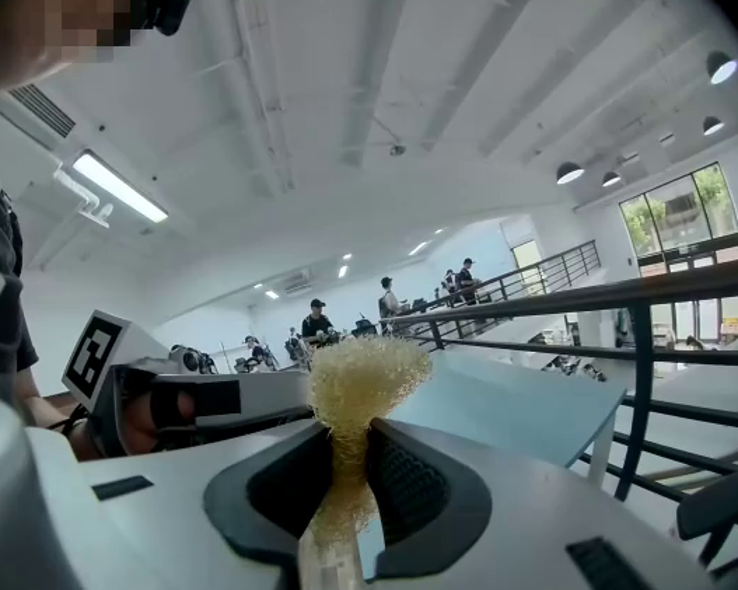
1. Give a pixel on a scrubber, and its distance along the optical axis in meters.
(367, 373), 0.09 m
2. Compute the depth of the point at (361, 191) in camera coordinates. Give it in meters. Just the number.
3.46
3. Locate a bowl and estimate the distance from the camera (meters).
No bowl in view.
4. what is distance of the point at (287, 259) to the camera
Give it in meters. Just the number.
3.13
